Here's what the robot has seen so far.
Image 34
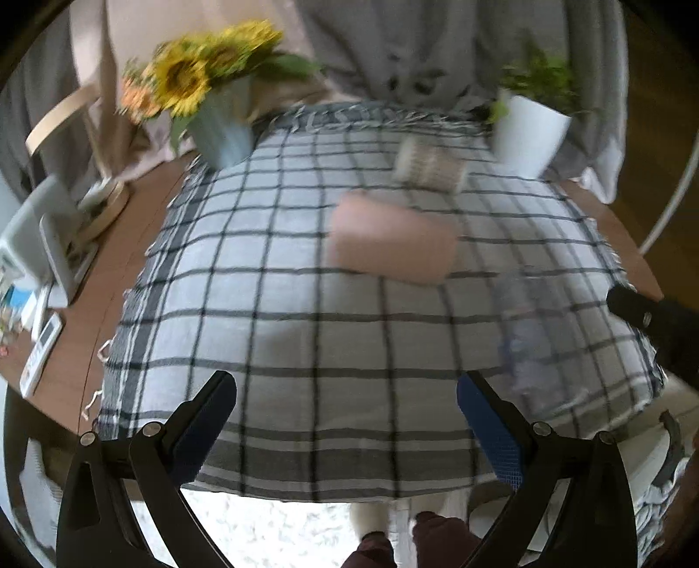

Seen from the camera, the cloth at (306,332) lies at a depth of 23 cm.
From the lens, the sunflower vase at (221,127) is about 34 cm away.
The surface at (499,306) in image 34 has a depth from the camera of 24 cm.
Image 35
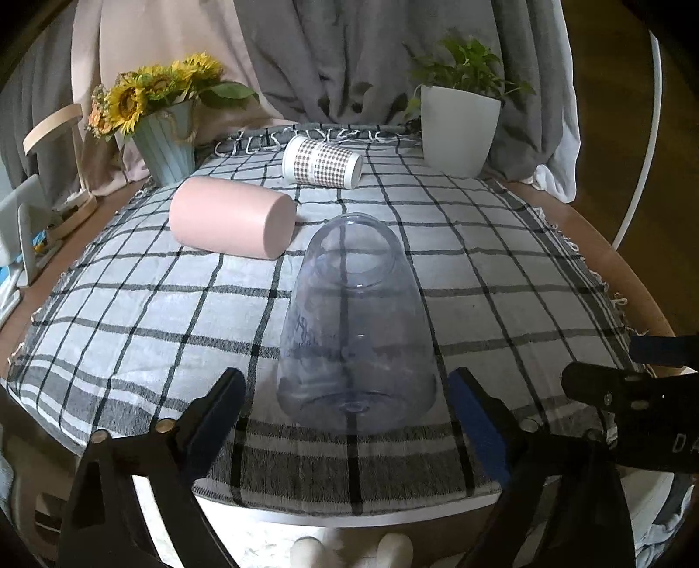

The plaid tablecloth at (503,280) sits 21 cm from the camera.
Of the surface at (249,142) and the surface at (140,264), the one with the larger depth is the surface at (249,142).
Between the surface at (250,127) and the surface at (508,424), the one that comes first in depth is the surface at (508,424).
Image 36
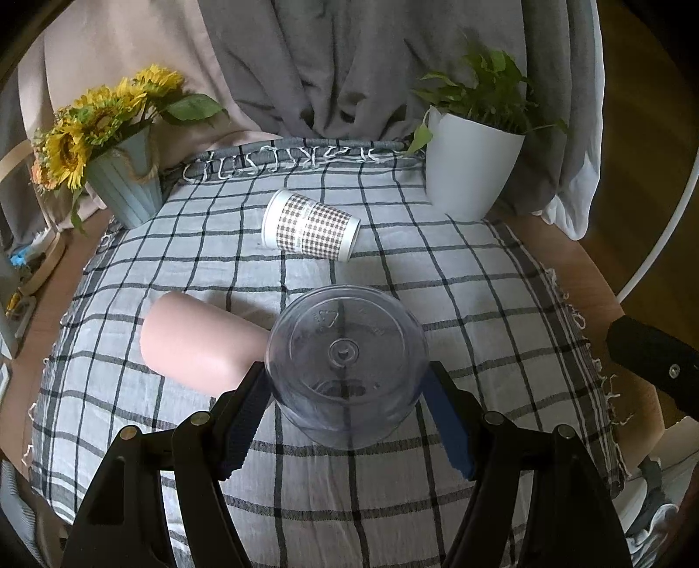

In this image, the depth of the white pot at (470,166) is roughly 29 cm.
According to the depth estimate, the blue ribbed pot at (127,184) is 29 cm from the camera.
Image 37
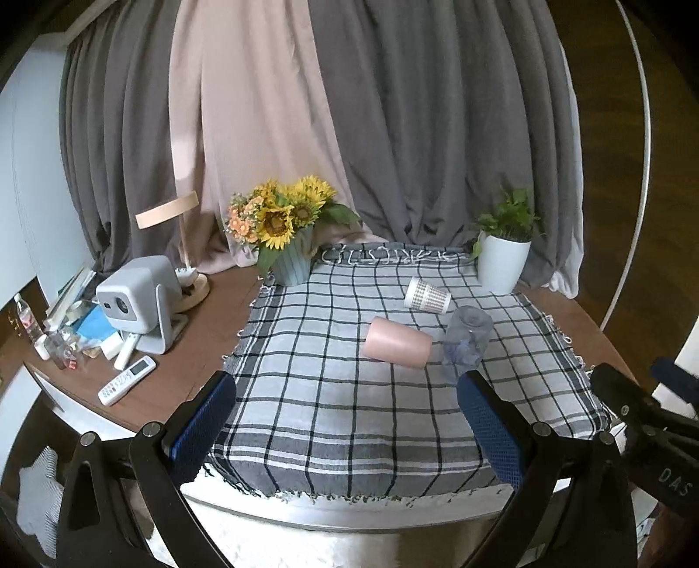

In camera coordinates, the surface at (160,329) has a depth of 49 cm.
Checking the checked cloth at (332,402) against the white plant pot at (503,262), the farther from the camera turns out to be the white plant pot.
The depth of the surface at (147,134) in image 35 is 32 cm.
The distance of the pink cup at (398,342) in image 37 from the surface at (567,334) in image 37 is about 44 cm.
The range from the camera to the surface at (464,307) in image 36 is 26 cm.
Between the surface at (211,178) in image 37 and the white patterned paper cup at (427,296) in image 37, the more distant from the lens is the surface at (211,178) in image 37.
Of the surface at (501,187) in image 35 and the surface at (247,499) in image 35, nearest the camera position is the surface at (247,499) in image 35.
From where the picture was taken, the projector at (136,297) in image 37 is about 40 cm away.
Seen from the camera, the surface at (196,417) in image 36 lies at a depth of 7 cm.
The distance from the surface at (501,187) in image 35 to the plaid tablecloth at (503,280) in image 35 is 25 cm.
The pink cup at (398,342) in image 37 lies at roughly 43 cm from the camera.
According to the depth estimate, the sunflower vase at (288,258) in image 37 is 65 cm from the camera.
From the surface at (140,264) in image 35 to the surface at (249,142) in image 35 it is 40 cm.
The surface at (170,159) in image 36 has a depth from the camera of 39 cm.
